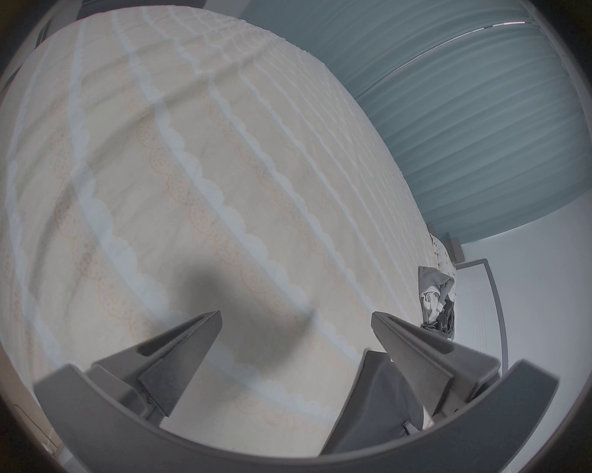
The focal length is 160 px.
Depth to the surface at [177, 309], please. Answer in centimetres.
I'd estimate 8.1 cm.
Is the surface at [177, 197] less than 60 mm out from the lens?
nope
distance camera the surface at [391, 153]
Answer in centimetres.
The camera is 116.9 cm from the surface at [391, 153].
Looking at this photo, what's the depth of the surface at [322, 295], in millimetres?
162 mm or so.
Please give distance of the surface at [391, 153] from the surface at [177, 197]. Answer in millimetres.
~1548 mm
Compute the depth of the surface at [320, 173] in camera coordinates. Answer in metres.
The surface at [320, 173] sits about 0.226 m away.
